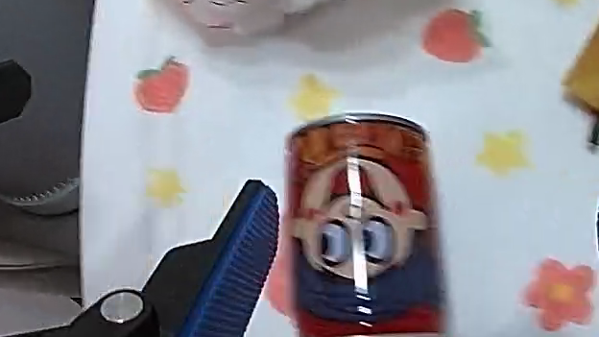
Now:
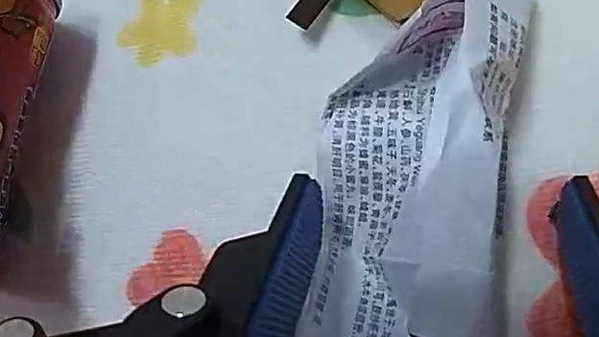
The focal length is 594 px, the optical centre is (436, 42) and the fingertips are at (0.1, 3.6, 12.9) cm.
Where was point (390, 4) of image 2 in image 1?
out of view
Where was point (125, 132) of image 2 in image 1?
[496, 213]
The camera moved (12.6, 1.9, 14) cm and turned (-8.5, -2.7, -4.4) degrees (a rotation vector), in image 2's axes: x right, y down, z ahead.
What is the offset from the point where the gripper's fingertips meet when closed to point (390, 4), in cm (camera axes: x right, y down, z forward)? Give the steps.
Same point in image 1: out of view, so can't triangulate
Depth ≈ 15.0 cm
Right of the camera = (x - centre x) * depth / focal length = (390 - 436) * 15.0 / 594 = -1.2 cm
Down from the camera = (y - centre y) * depth / focal length = (4 - 42) * 15.0 / 594 = -1.0 cm
From the fingertips = (right, down, depth) - fingertips = (-1.2, -1.0, 15.0) - (0.1, 3.6, 12.9) = (-1.3, -4.6, 2.1) cm
Between the fingers? no
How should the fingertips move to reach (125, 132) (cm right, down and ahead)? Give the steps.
Same point in image 1: (496, 213)
Lens distortion: too large to triangulate
Depth ≈ 14.9 cm
Right of the camera ≈ -8.7 cm
Down from the camera ≈ 2.5 cm
From the fingertips = (right, down, depth) - fingertips = (-8.7, 2.5, 14.9) - (0.1, 3.6, 12.9) = (-8.8, -1.1, 2.0) cm
Between the fingers? no
